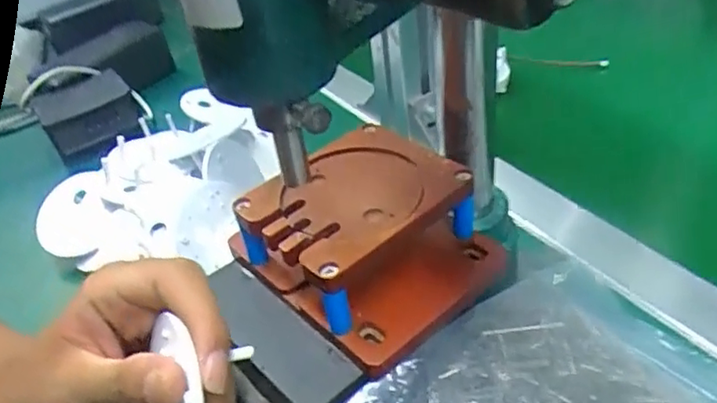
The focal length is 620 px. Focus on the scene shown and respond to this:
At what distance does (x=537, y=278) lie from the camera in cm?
34.0

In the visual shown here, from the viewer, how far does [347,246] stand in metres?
0.25

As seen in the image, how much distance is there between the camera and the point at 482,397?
0.907 ft

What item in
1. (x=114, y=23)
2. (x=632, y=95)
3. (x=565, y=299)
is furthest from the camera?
(x=114, y=23)

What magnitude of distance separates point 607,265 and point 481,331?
0.11 m

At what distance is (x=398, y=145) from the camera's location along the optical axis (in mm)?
292

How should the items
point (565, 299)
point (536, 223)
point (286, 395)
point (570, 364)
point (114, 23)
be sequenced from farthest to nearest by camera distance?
1. point (114, 23)
2. point (536, 223)
3. point (565, 299)
4. point (570, 364)
5. point (286, 395)

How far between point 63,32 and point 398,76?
0.44 meters

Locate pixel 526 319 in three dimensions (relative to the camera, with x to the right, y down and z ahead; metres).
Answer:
(0.082, 0.058, 0.305)

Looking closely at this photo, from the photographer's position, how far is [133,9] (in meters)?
0.63

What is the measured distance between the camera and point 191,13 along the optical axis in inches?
7.41

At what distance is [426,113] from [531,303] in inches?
7.30

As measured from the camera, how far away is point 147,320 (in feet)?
0.78

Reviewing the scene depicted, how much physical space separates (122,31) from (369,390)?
0.53m

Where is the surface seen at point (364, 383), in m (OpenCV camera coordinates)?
(0.002, 0.073, 0.253)

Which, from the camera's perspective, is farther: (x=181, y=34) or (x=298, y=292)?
(x=181, y=34)

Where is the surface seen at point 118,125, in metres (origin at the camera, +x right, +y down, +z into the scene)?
(-0.196, -0.062, 0.510)

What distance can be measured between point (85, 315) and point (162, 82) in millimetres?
425

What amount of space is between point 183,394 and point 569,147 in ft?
1.66

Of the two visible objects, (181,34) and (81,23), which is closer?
(181,34)

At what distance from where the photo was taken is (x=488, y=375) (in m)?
0.28

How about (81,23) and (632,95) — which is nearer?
(632,95)

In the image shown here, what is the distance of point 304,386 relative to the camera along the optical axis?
0.25 meters
